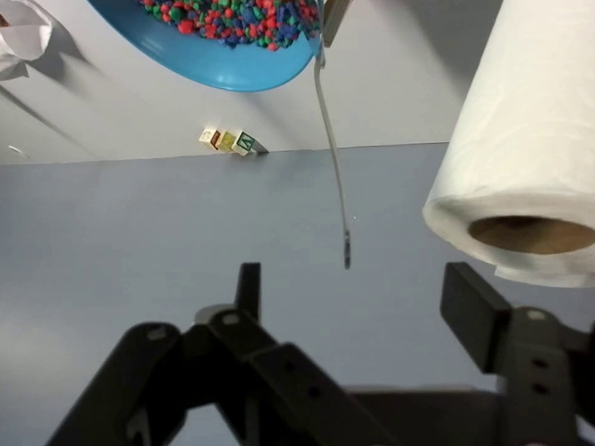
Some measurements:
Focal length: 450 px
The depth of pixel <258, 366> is 3.7 in.
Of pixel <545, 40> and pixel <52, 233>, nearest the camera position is pixel <545, 40>.
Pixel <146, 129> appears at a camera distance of 41.0 in.
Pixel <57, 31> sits 31.0 in from the camera.
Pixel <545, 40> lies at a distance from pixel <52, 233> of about 58.9 in.
